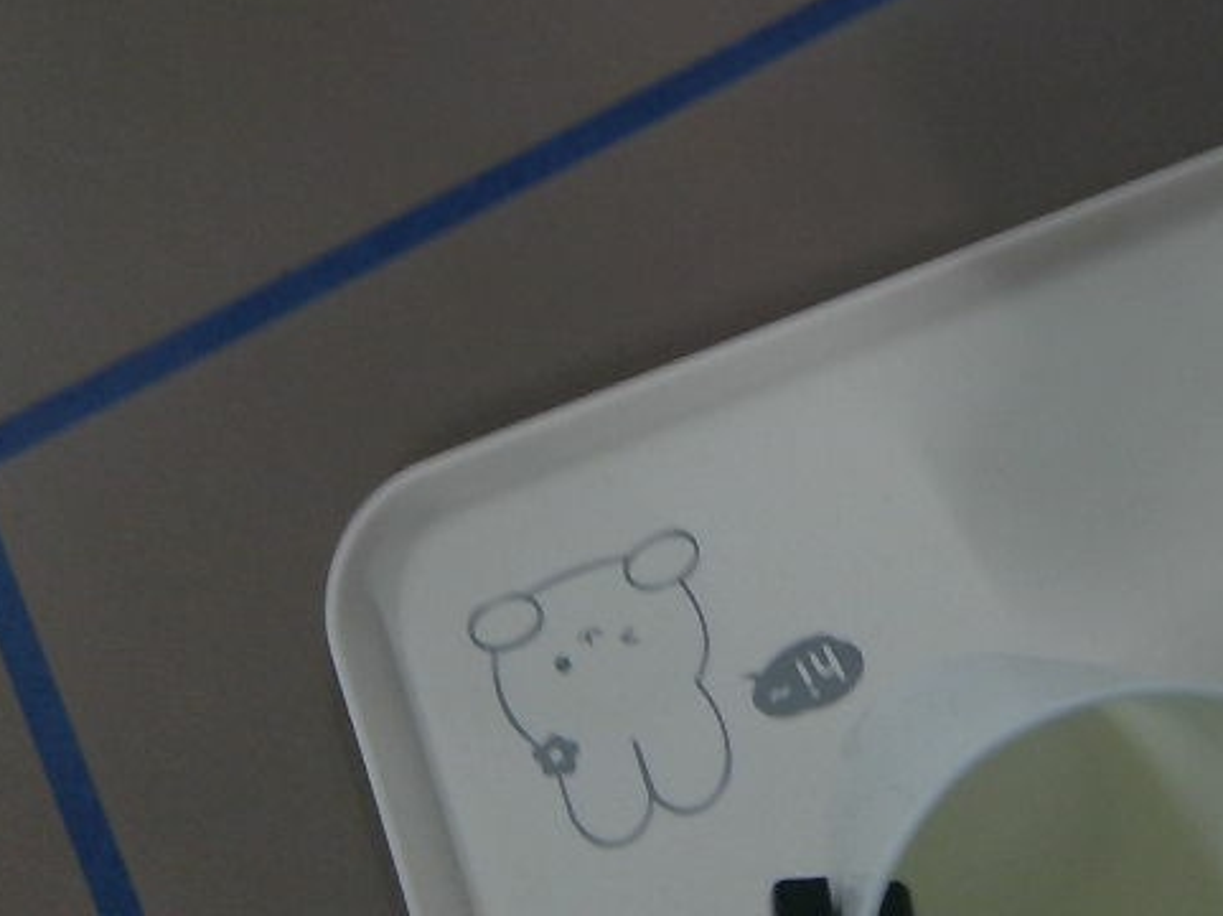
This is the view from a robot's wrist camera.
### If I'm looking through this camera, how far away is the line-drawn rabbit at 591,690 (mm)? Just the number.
289

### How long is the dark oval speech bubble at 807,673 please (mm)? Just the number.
28

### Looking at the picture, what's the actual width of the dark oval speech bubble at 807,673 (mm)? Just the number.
16

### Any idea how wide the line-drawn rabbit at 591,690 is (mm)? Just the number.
47

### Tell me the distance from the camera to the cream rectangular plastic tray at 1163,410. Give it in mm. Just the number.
300

